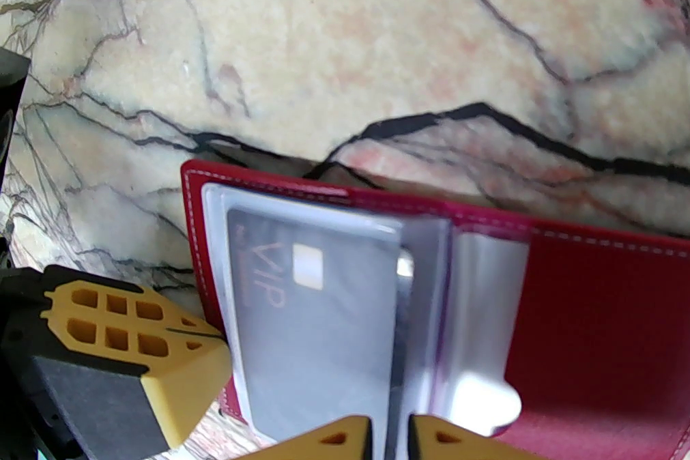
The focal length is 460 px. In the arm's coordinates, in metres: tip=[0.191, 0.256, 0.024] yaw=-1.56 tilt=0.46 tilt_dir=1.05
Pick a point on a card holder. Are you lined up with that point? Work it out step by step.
Card holder: at (615, 321)
Spot straight below the gripper: (429, 357)
Error right in the image ≈ 0.042 m
Error up in the image ≈ 0.015 m
Image right, in the arm's axes = (cos(yaw), sin(yaw)) = (cos(-1.56), sin(-1.56)) = (0.011, -1.000)
Image up, in the arm's axes = (-sin(yaw), cos(yaw)) = (1.000, 0.011)
Move = error right · image right + error up · image up = 0.042 · (0.011, -1.000) + 0.015 · (1.000, 0.011) = (0.015, -0.042) m
New position = tip + move = (0.191, 0.256) + (0.015, -0.042) = (0.206, 0.214) m
Length of the move = √(0.015² + (-0.042)²) = 0.045 m
Lined up (within 0.02 m)? 0.045 ≥ 0.02, so no
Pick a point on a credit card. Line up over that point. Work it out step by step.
Credit card: at (394, 361)
Spot straight below the gripper: (429, 357)
Error right in the image ≈ -0.008 m
Error up in the image ≈ -0.003 m
Image right, in the arm's axes = (cos(yaw), sin(yaw)) = (cos(-1.56), sin(-1.56)) = (0.011, -1.000)
Image up, in the arm's axes = (-sin(yaw), cos(yaw)) = (1.000, 0.011)
Move = error right · image right + error up · image up = -0.008 · (0.011, -1.000) + (-0.003) · (1.000, 0.011) = (-0.003, 0.008) m
New position = tip + move = (0.191, 0.256) + (-0.003, 0.008) = (0.188, 0.264) m
Length of the move = √((-0.003)² + 0.008²) = 0.009 m
Already lined up (within 0.02 m)? 0.009 < 0.02, so yes
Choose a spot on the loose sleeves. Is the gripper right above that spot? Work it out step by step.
Loose sleeves: at (476, 308)
Spot straight below the gripper: (429, 357)
Error right in the image ≈ 0.010 m
Error up in the image ≈ 0.013 m
Image right, in the arm's axes = (cos(yaw), sin(yaw)) = (cos(-1.56), sin(-1.56)) = (0.011, -1.000)
Image up, in the arm's axes = (-sin(yaw), cos(yaw)) = (1.000, 0.011)
Move = error right · image right + error up · image up = 0.010 · (0.011, -1.000) + 0.013 · (1.000, 0.011) = (0.013, -0.010) m
New position = tip + move = (0.191, 0.256) + (0.013, -0.010) = (0.204, 0.246) m
Length of the move = √(0.013² + (-0.010)²) = 0.016 m
Lined up (within 0.02 m)? 0.016 < 0.02, so yes
